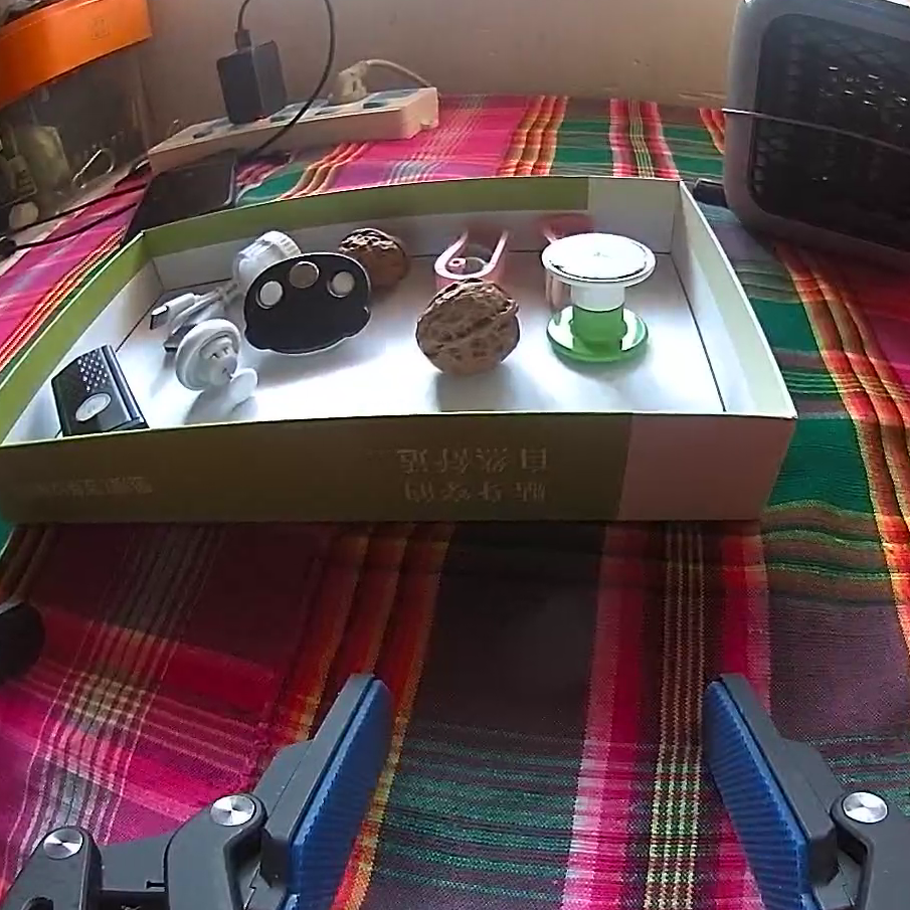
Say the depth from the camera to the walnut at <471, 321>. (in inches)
~6.7 in
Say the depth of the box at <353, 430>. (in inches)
~5.0 in
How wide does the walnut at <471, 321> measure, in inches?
~1.2 in
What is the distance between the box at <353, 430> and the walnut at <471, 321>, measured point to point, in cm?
~6.2 cm
